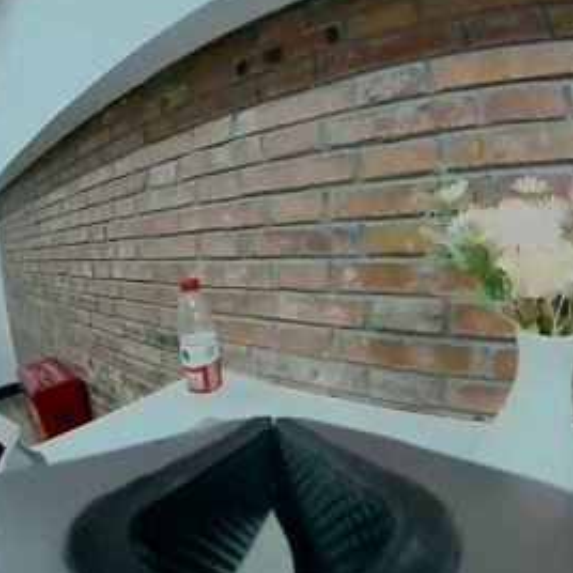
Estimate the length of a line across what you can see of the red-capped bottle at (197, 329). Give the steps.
Physical size ≈ 19.0 cm
Edge pixels: (192, 278), (204, 393)
Apparent size = √((204 − 192)² + (393 − 278)²) = 116 px
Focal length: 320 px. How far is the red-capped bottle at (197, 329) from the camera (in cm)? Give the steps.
Distance = focal length × physical size ÷ apparent size = 320 × 19.0 ÷ 116 = 52.4 cm
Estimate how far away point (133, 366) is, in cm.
87.4
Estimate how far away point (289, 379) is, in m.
0.576
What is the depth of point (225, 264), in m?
0.636
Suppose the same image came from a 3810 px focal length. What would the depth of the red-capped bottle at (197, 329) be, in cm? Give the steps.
Distance = focal length × physical size ÷ apparent size = 3810 × 19.0 ÷ 116 = 624.1 cm
